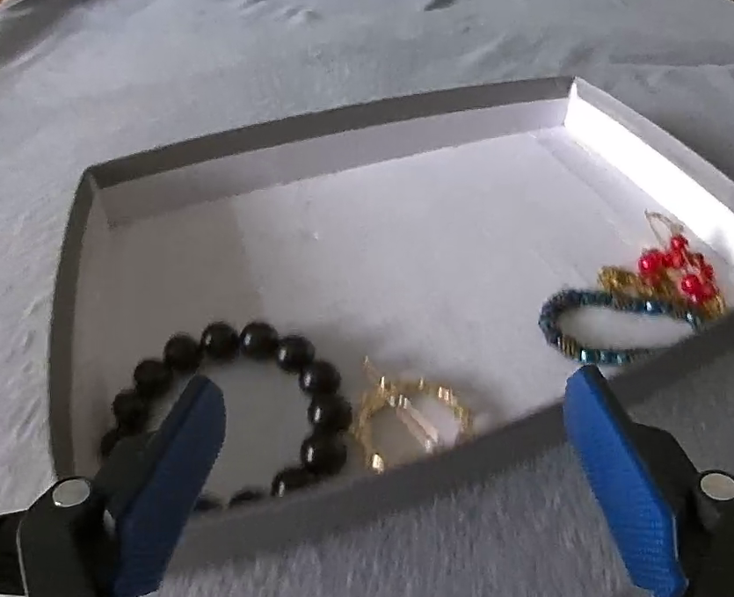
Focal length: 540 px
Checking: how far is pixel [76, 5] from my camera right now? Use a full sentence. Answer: The depth of pixel [76, 5] is 0.63 m.
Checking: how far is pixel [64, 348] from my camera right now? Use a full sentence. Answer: The depth of pixel [64, 348] is 0.16 m.
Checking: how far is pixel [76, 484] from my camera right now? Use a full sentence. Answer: The depth of pixel [76, 484] is 0.07 m.
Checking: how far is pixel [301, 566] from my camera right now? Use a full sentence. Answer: The depth of pixel [301, 566] is 0.14 m.
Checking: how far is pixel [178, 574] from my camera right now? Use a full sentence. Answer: The depth of pixel [178, 574] is 0.14 m.
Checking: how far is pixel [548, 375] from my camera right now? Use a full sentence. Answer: The depth of pixel [548, 375] is 0.19 m.
